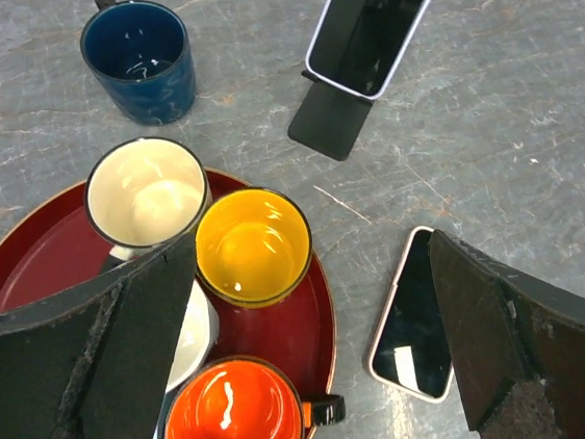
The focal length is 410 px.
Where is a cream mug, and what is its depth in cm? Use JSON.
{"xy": [147, 195], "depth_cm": 36.5}
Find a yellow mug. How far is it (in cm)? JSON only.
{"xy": [251, 246], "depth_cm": 37.8}
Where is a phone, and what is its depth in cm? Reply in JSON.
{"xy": [384, 13], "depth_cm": 32.9}
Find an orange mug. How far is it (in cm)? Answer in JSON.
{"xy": [229, 409], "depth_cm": 26.9}
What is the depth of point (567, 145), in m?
0.47
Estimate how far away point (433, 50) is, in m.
0.50
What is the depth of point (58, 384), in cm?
7.1
